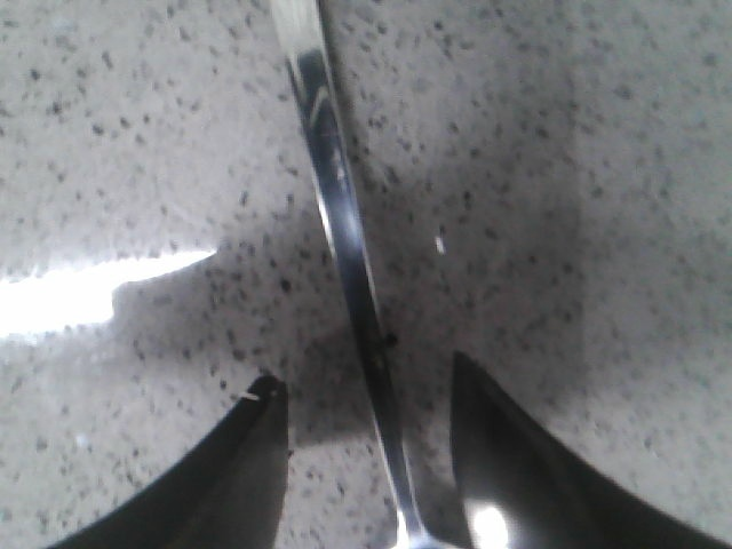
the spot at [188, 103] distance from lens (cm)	11.3
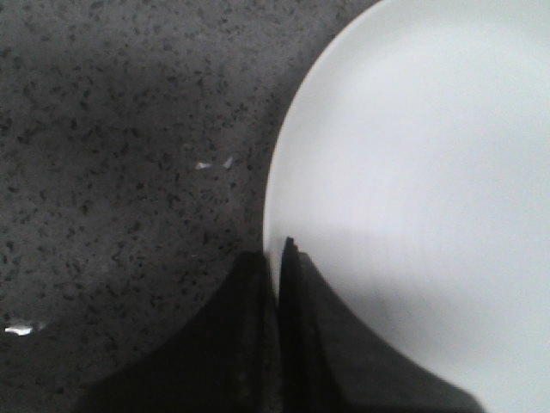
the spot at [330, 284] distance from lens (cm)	14.6
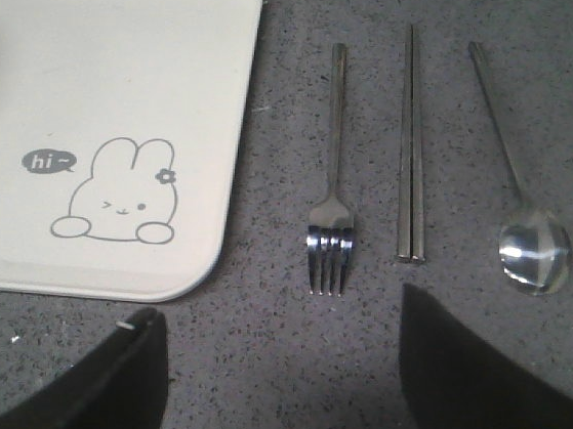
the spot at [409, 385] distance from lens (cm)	11.3
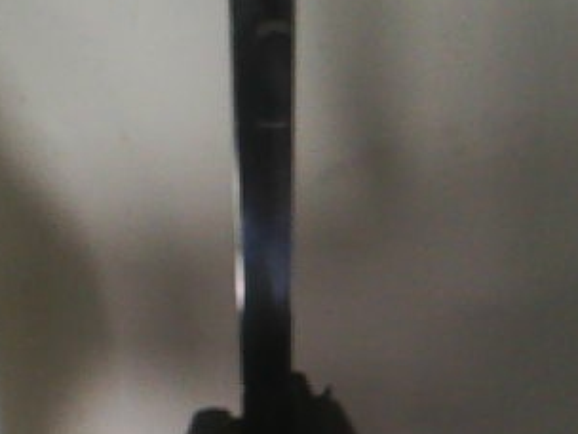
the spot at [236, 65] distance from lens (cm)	10.6
